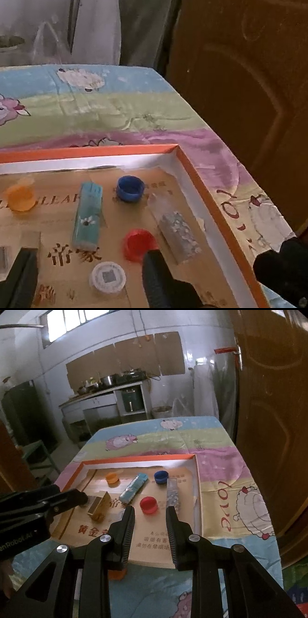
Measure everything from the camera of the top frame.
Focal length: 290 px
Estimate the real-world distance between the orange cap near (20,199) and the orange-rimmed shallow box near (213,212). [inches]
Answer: 7.9 inches.
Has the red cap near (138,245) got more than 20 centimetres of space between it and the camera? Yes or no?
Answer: Yes.
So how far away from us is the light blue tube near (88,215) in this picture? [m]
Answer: 0.261 metres.
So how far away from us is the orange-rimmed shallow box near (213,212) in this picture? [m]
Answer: 0.300 metres.
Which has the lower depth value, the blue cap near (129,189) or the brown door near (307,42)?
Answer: The blue cap.
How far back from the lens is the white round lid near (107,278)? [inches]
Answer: 8.6 inches.
